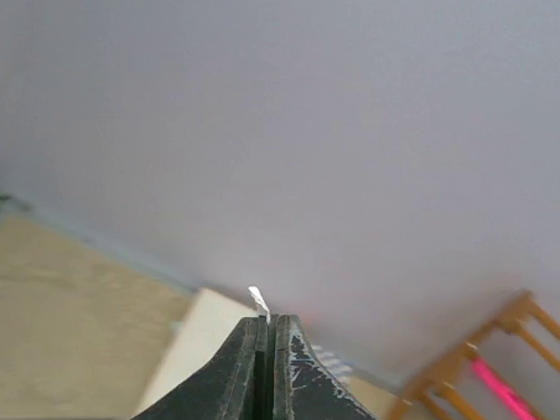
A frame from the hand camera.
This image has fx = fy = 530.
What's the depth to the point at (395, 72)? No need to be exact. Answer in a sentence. Relative to the camera, the point at (395, 72) sits at a depth of 64 cm.
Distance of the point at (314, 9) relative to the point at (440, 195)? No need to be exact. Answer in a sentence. The distance from the point at (440, 195) to the point at (314, 9) is 30 cm.
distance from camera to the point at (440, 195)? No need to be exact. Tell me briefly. The depth of the point at (440, 195) is 72 cm.
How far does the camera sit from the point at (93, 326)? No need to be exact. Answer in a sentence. The photo places the point at (93, 326) at a depth of 73 cm.
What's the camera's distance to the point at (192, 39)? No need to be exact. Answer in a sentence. Seen from the camera, the point at (192, 39) lies at a depth of 65 cm.
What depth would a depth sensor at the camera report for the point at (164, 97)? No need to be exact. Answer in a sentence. The camera is separated from the point at (164, 97) by 70 cm.
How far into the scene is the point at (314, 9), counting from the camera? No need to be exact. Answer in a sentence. From the viewpoint of this photo, the point at (314, 9) is 61 cm away.
